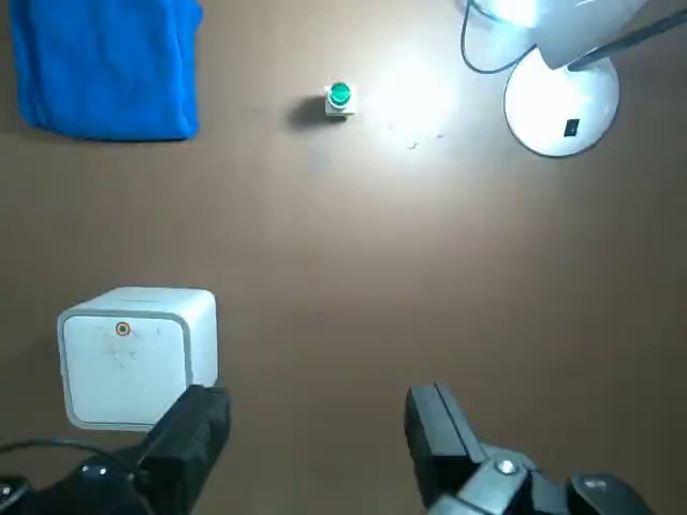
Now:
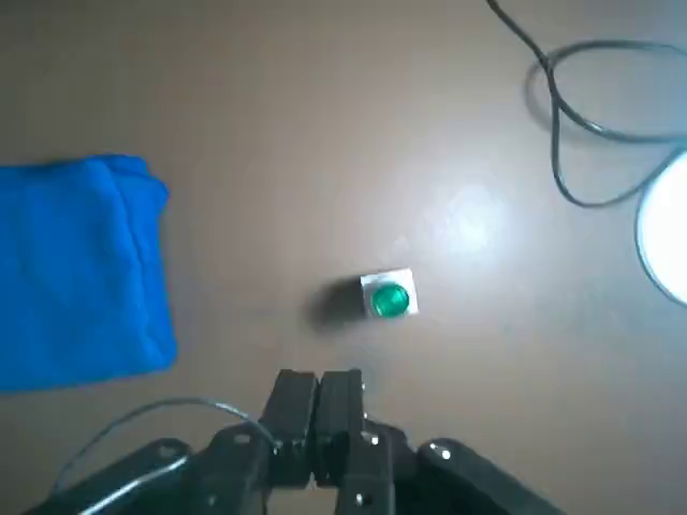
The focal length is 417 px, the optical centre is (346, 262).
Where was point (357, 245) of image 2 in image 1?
[326, 74]
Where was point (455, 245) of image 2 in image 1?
[389, 84]
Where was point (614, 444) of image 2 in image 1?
[467, 230]
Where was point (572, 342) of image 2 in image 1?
[453, 161]
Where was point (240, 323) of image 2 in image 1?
[242, 117]
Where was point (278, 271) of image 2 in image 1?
[271, 85]
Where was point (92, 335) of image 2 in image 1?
[145, 105]
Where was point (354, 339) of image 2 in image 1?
[316, 138]
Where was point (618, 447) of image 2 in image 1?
[469, 232]
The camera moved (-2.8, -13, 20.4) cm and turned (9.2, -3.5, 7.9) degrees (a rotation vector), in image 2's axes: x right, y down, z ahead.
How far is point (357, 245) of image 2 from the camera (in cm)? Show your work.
Same point in image 1: (326, 74)
Lens distortion: small
With the camera's turn undone = (326, 74) rotated by (-9.2, 3.5, -7.9) degrees = (332, 152)
Disparity in y = 152 − 245 = -93 px
Pixels from centre = 152 − 262 = -110 px
Depth = (focal length × move down − pixels from centre × move ahead) / disparity = (417 × (-13) − (-110) × 20.4) / (-93) = (-5421 − (-2244)) / (-93) = -3177 / (-93) = 34.2 cm
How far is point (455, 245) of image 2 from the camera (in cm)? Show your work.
Same point in image 1: (389, 84)
Lens distortion: small
With the camera's turn undone = (389, 84) rotated by (-9.2, 3.5, -7.9) degrees = (393, 152)
Disparity in y = 152 − 245 = -93 px
Pixels from centre = 152 − 262 = -110 px
Depth = (focal length × move down − pixels from centre × move ahead) / disparity = (417 × (-13) − (-110) × 20.4) / (-93) = (-5421 − (-2244)) / (-93) = -3177 / (-93) = 34.2 cm
